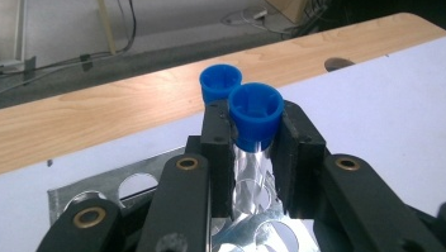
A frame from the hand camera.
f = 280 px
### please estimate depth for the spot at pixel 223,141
Around 8.1 cm.

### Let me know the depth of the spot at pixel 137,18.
Around 171.7 cm.

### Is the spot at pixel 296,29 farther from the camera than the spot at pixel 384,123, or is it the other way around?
The spot at pixel 296,29.

